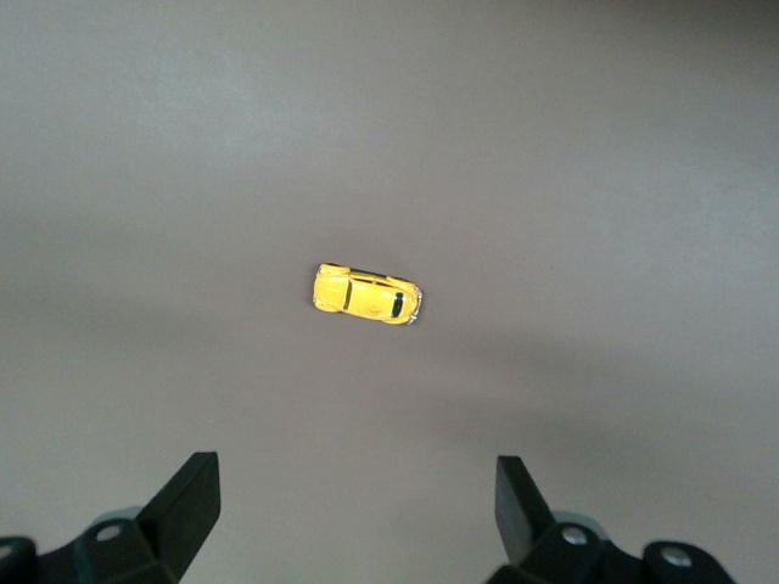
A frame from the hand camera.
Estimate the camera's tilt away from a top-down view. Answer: 10°
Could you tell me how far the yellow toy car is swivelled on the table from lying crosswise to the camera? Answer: 11°
